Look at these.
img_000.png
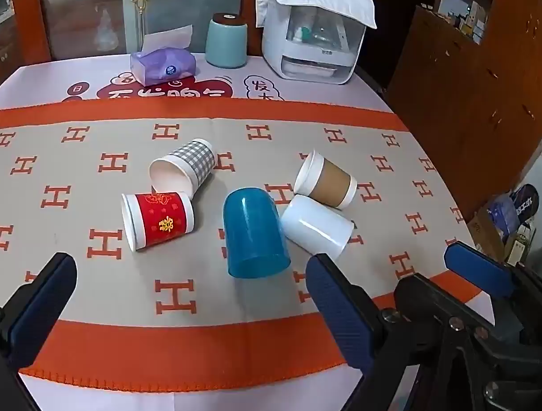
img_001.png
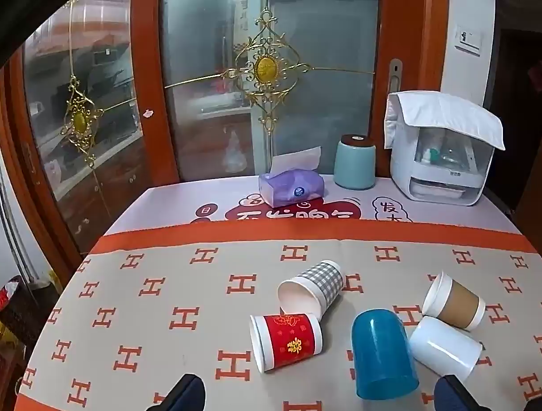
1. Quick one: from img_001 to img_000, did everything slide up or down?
up
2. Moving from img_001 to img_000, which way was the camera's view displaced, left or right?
right
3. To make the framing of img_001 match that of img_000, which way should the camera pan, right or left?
right
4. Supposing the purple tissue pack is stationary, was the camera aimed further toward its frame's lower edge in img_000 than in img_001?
yes
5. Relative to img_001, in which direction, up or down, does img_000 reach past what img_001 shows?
down
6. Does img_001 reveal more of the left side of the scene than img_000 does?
yes
